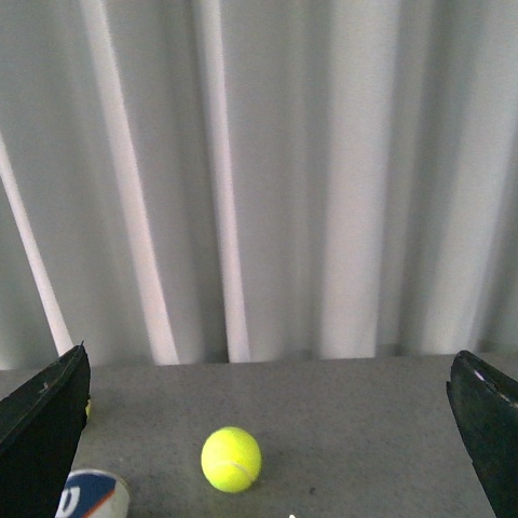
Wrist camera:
How big is the gap between the gripper tips and the tennis ball at (231, 453), in centimeters? Format: JSON
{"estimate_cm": 40.2}
Compute the x-y correction (end-effector frame, no approach) needed to point the gripper at the can. [centimeters] Format: JSON Count right and up as positive.
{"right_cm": -13.9, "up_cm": -33.3}
Project the fingertip-to-can vector onto the approach axis: how long is it, in centimeters? Format: JSON
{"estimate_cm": 17.2}
